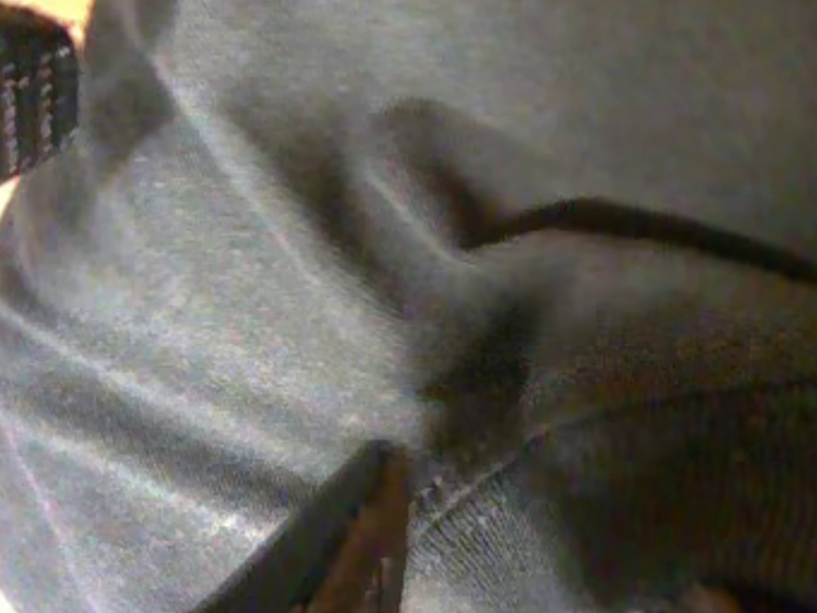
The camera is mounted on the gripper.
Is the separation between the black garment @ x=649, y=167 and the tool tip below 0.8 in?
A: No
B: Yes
A: No
